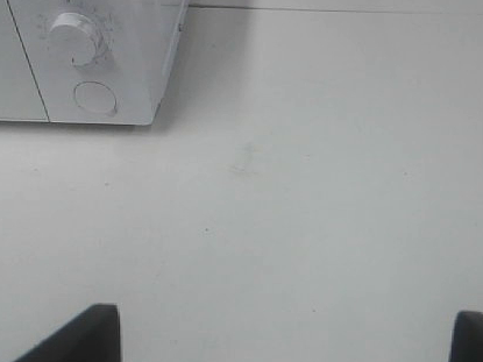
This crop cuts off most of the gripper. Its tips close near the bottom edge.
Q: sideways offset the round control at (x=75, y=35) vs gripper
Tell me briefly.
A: Something like 0.155 m to the left.
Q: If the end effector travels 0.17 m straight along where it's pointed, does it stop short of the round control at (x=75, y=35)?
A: Yes
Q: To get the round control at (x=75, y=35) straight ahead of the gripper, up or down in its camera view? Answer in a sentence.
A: It has to go up to point at the round control at (x=75, y=35).
